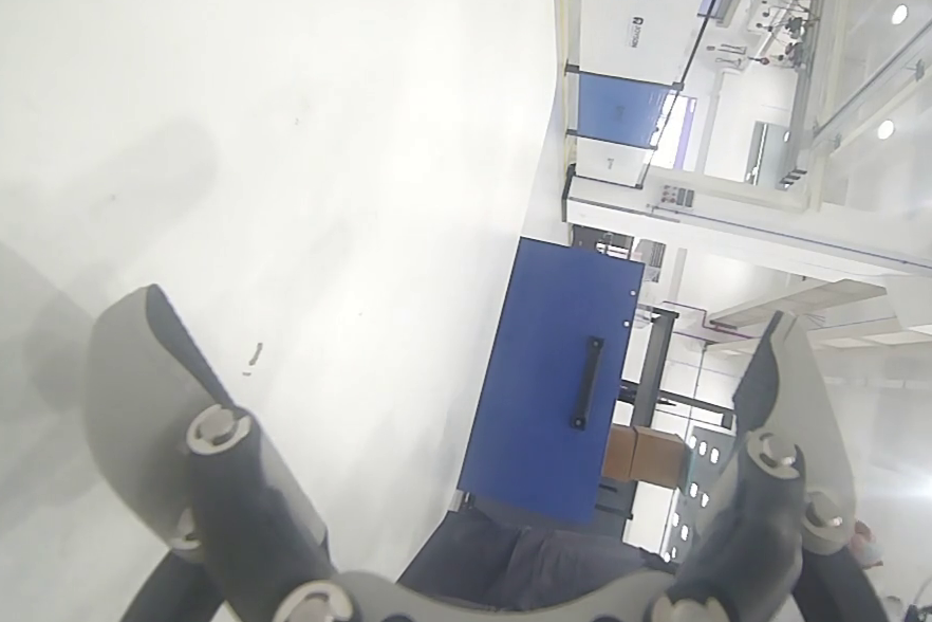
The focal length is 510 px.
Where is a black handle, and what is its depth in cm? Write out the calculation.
Location: (586, 383)
Endpoints: (577, 428), (597, 336)
Apparent size = √((597 − 577)² + (428 − 336)²) = 94 px
Physical size ≈ 14.0 cm
Depth = focal length × physical size ÷ apparent size = 510 × 14.0 ÷ 94 = 76.0 cm
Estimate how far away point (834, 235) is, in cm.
563.2
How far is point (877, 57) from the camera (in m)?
5.409
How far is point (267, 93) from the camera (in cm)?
14.6
